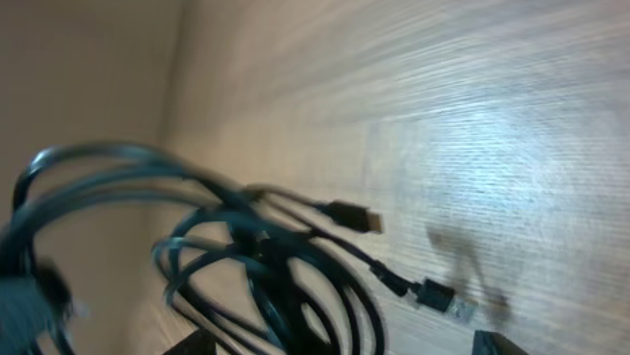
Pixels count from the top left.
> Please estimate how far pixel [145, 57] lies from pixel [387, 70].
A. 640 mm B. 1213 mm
A
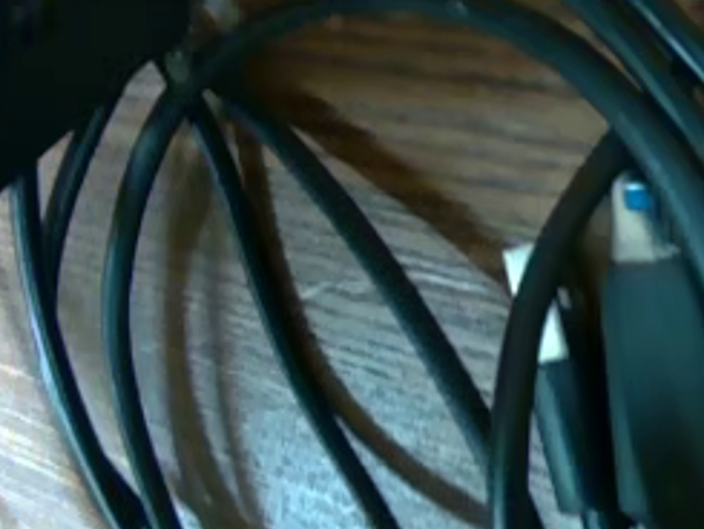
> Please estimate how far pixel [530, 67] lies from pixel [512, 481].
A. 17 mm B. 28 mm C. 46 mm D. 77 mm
C
